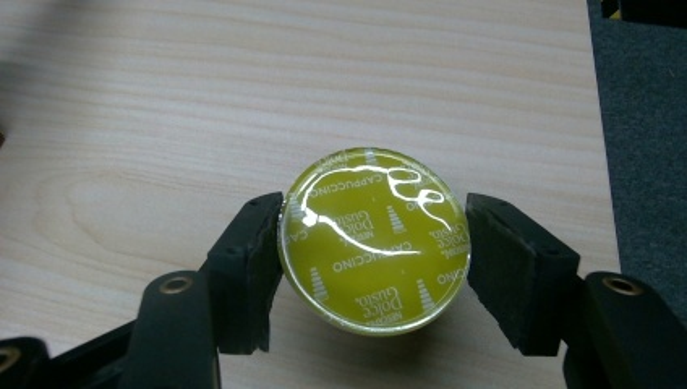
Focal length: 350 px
What is the direct line distance between the spot at (532, 271) and the capsule at pixel (373, 243)? -> 1.3in.
Checking: how far is the spot at (541, 33) from the spot at (64, 195)? -> 8.8in.
How far back from the lens is the spot at (588, 198)? -> 5.3in.
What's the distance to the spot at (221, 156) from the camera position? -> 5.8in.
What depth does the camera see the capsule at pixel (373, 243) at? -> 3.2in.
does the spot at (64, 195) sit closer to the lens than the spot at (532, 271) does -> No.
